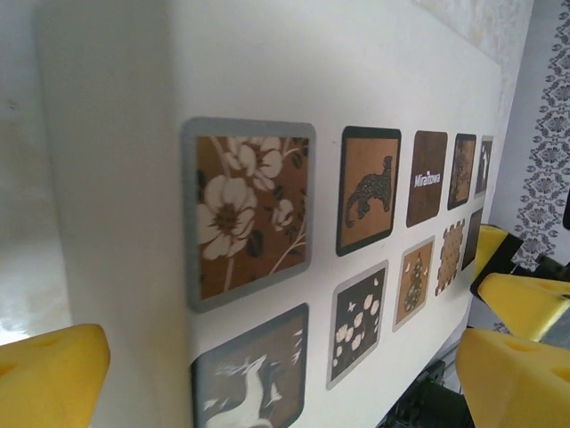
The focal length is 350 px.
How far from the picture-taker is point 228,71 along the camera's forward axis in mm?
72

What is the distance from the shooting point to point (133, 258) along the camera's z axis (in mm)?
88

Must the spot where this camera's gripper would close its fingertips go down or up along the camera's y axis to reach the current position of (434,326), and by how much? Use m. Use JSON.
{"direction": "down", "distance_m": 0.030}

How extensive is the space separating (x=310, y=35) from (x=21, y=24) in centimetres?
9.3

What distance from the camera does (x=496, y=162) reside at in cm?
64.5

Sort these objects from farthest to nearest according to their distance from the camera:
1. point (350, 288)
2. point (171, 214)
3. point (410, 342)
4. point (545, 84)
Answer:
point (545, 84) > point (410, 342) > point (350, 288) > point (171, 214)

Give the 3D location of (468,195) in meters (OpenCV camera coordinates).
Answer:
(0.112, -0.013, 0.206)

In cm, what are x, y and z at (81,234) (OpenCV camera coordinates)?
(-6.3, 0.5, 11.0)

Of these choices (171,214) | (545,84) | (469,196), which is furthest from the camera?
(545,84)

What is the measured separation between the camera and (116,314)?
0.327 ft

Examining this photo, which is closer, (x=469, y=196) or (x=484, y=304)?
(x=469, y=196)

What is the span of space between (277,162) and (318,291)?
44mm

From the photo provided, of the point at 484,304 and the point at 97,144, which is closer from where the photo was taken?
the point at 97,144

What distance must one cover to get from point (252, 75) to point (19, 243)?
10.1 cm

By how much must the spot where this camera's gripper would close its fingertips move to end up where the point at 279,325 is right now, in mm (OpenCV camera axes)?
(-1, -5, 2)

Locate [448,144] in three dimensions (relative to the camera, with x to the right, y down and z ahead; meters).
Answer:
(0.081, -0.034, 0.166)

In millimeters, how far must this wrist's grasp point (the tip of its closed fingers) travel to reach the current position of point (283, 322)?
6

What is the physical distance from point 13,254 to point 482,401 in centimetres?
14.7

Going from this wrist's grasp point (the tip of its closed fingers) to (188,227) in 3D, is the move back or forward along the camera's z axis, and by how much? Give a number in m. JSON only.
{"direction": "back", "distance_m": 0.022}

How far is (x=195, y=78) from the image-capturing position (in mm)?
67

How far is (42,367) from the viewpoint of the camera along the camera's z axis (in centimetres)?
7.0

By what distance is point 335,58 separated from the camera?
0.092 metres

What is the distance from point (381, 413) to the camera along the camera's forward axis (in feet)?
0.544

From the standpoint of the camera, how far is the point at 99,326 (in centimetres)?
9.1

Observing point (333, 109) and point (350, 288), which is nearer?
point (333, 109)

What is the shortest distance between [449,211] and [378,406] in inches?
4.04

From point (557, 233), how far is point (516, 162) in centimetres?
15.5
